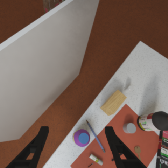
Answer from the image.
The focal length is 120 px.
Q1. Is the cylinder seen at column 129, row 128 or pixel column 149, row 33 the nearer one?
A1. cylinder seen at column 129, row 128

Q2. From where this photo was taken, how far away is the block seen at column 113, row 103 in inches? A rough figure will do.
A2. 18

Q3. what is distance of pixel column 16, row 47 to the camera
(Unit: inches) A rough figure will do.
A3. 16

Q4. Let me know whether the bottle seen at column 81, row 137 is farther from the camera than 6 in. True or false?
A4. True.

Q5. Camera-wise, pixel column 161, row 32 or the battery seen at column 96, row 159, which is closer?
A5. battery seen at column 96, row 159

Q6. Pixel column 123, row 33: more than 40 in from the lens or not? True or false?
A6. True.

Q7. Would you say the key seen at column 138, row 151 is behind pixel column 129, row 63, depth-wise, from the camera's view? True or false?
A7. False.

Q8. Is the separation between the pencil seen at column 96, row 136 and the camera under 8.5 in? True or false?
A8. False.

